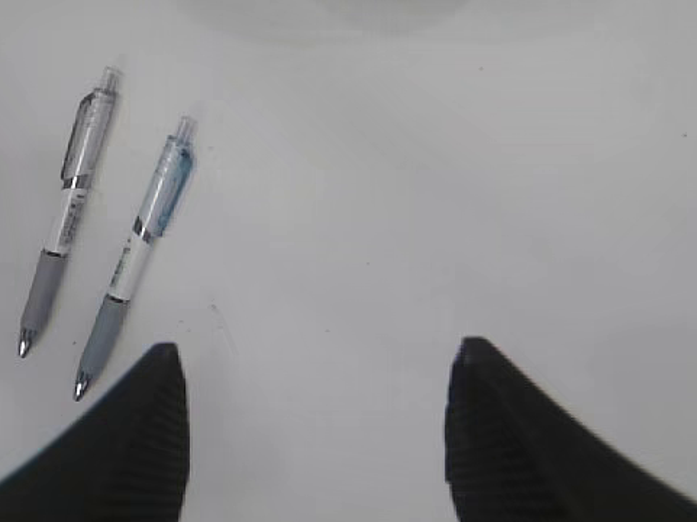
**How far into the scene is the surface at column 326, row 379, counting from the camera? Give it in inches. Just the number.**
14.2

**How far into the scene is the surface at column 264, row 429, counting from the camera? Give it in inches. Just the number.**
14.3

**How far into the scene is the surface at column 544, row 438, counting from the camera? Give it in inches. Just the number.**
3.5

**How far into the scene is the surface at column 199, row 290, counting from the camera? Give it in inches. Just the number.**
14.1

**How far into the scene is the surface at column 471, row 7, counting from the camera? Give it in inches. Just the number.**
13.4

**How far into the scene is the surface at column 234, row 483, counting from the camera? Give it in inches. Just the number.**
14.5

